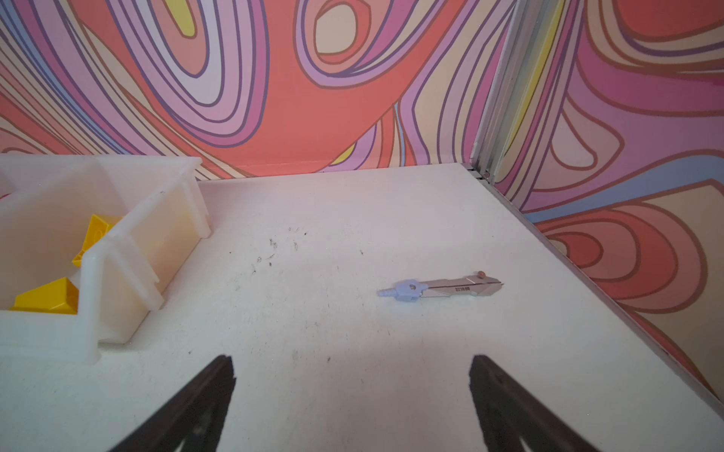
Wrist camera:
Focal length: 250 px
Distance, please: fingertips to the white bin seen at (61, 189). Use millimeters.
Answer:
318 millimeters away.
